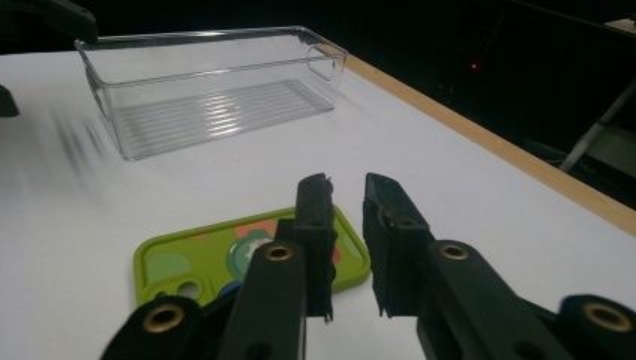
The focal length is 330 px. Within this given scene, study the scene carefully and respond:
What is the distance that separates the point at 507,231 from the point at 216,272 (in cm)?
25.6

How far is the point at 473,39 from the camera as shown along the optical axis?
1.72 meters

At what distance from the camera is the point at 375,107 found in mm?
446

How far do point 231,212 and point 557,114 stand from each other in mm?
1646

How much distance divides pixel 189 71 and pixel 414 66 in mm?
1283

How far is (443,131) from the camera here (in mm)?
424

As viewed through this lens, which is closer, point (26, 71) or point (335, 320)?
point (335, 320)

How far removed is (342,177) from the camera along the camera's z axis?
319 millimetres

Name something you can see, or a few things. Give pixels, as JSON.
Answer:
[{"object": "empty clear bin", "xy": [209, 96]}]

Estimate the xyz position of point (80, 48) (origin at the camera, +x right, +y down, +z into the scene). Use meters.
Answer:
(-0.204, -0.113, 0.278)

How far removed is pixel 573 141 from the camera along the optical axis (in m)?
1.38

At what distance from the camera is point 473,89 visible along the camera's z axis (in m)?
1.84

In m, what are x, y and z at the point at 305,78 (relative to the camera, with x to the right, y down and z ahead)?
(-0.014, -0.119, 0.385)

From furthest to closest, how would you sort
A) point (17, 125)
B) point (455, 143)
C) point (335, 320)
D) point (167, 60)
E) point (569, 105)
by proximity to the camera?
point (569, 105) → point (455, 143) → point (167, 60) → point (17, 125) → point (335, 320)

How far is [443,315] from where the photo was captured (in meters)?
0.06

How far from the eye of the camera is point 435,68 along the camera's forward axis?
4.728 ft

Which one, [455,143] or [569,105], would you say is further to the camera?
[569,105]

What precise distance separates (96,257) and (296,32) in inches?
13.69
